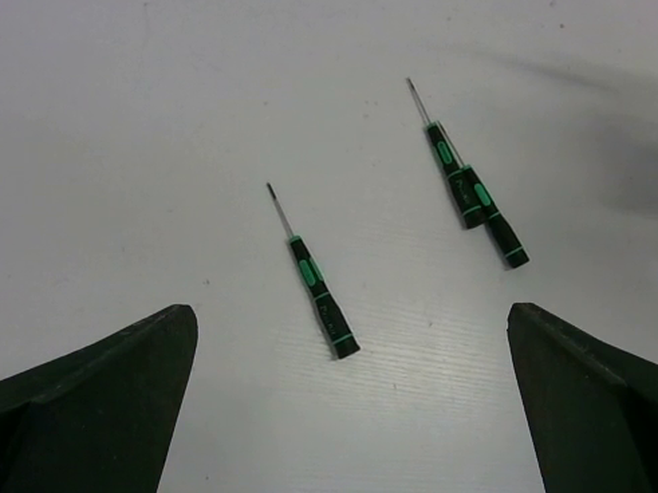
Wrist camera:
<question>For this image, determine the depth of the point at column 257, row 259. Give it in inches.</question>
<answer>15.4 inches, roughly.</answer>
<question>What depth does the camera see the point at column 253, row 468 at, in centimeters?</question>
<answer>Estimated at 35.3 centimeters.</answer>
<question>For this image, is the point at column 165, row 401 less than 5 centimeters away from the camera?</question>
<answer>No.</answer>
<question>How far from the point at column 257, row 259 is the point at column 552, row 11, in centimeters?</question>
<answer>Straight line: 39.9 centimeters.</answer>
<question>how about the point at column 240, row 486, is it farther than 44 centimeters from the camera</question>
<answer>No.</answer>
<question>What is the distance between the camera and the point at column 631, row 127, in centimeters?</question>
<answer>About 50.1 centimeters from the camera.</answer>
